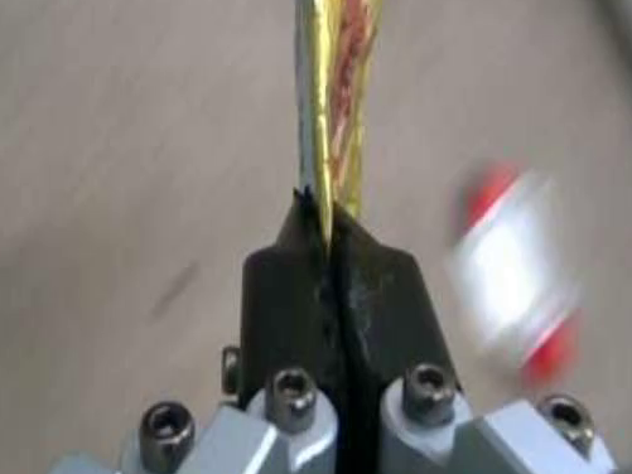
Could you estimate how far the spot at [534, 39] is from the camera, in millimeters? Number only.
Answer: 881
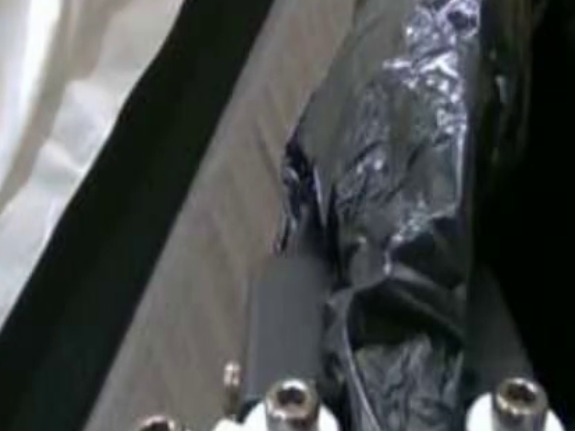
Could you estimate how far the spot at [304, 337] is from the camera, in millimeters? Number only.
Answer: 108
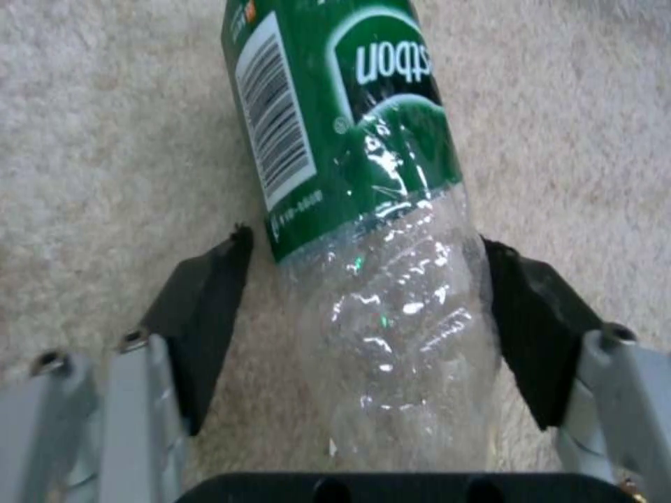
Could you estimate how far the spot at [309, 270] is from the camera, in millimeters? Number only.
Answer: 106
